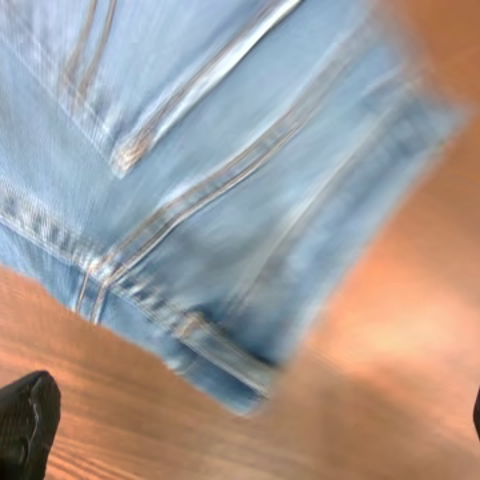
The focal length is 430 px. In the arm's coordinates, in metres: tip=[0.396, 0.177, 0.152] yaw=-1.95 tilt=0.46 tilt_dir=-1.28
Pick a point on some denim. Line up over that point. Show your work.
Denim: pixel (170, 148)
Going straight down, the gripper lands at: (183, 278)
Offset right in the image ≈ -0.003 m
Offset up in the image ≈ 0.056 m
Image right, in the arm's axes = (cos(yaw), sin(yaw)) = (cos(-1.95), sin(-1.95)) = (-0.370, -0.929)
Image up, in the arm's axes = (-sin(yaw), cos(yaw)) = (0.929, -0.370)
Move = offset right × image right + offset up × image up = -0.003 × (-0.370, -0.929) + 0.056 × (0.929, -0.370) = (0.053, -0.018) m
Goal = tip + move = (0.396, 0.177) + (0.053, -0.018) = (0.449, 0.159) m
Length of the move = √(0.053² + (-0.018)²) = 0.056 m
Already lined up (within 0.02 m)? 0.056 ≥ 0.02, so no
